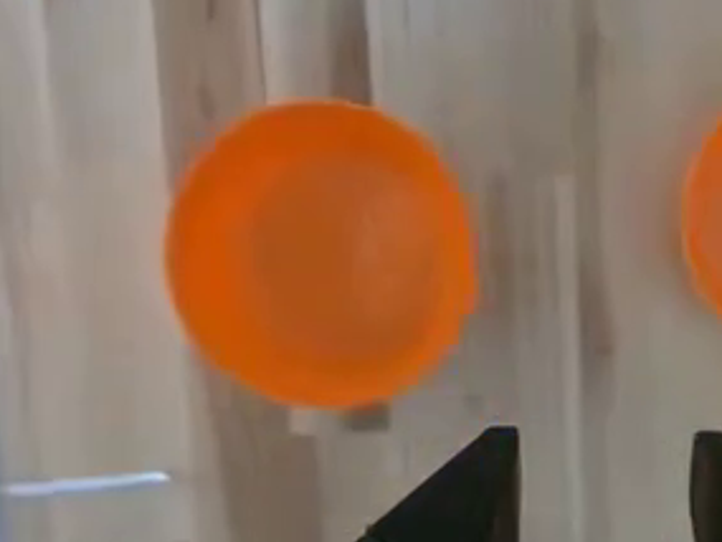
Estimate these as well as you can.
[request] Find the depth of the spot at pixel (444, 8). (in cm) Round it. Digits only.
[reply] 37
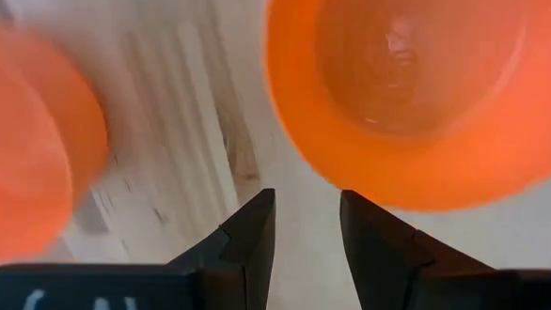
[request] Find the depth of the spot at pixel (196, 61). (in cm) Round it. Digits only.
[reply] 15
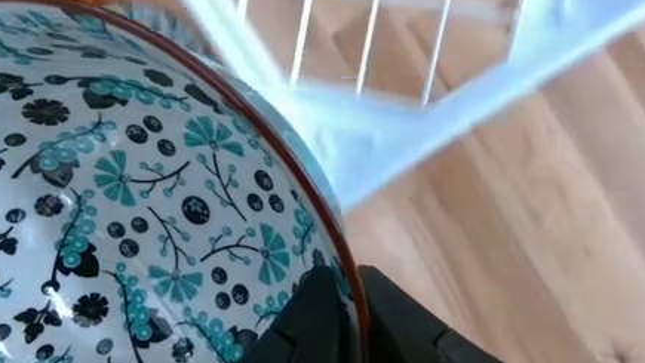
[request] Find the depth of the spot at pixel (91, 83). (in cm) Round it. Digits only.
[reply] 13
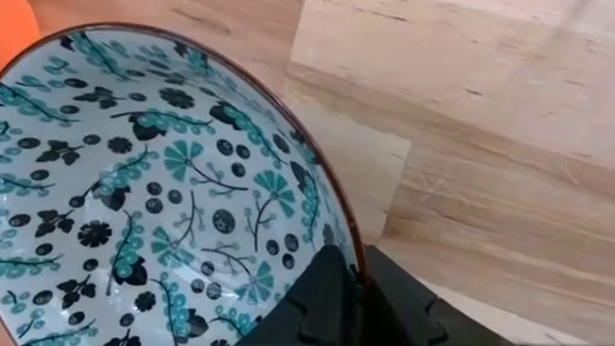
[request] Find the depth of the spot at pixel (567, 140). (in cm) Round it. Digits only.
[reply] 12
